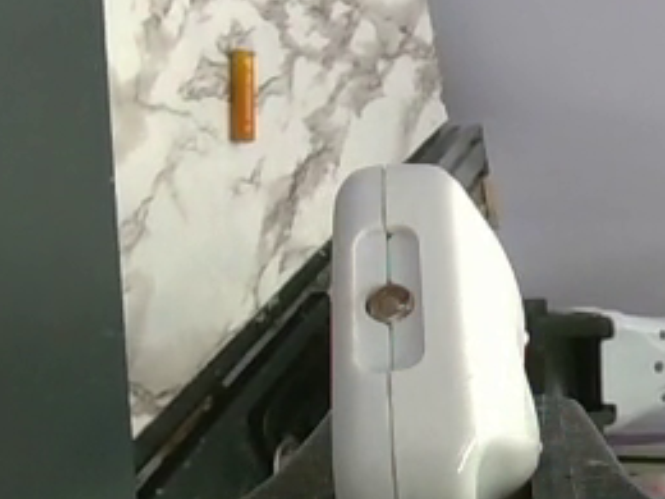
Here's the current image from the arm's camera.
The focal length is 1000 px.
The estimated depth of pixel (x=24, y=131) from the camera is 30.7 cm.
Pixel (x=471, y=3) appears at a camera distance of 75.4 cm.
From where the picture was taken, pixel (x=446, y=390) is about 10.0 cm away.
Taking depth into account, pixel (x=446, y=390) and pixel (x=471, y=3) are 69.0 cm apart.
